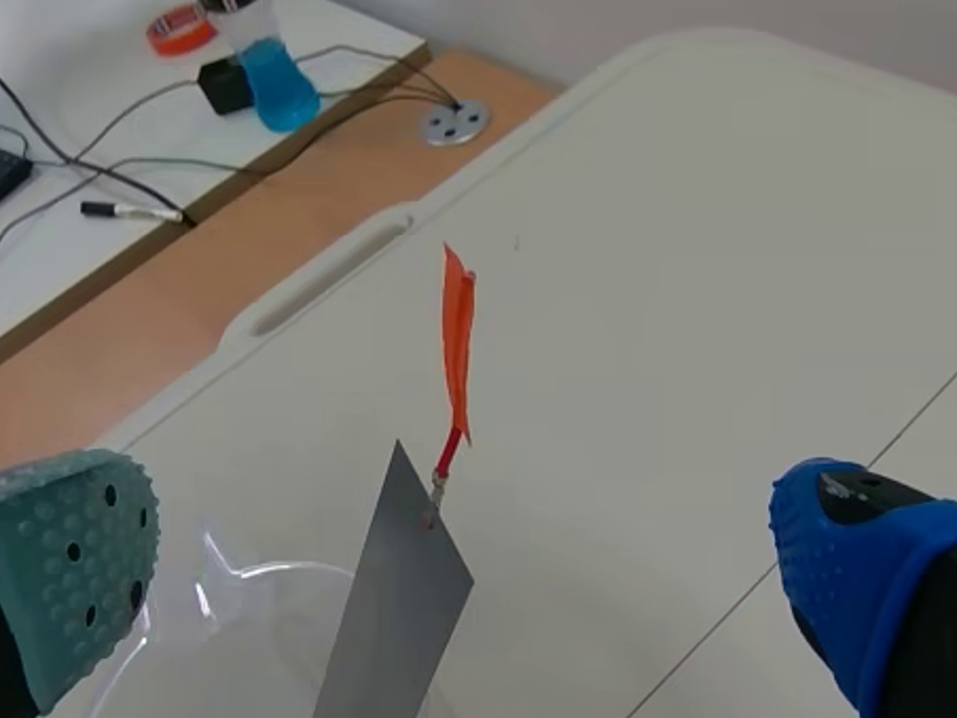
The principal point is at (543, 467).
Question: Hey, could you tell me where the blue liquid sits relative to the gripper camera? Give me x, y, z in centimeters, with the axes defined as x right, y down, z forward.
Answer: (-27.7, -40.4, 89.5)

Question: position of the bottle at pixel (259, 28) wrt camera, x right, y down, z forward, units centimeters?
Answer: (-28.8, -44.9, 83.8)

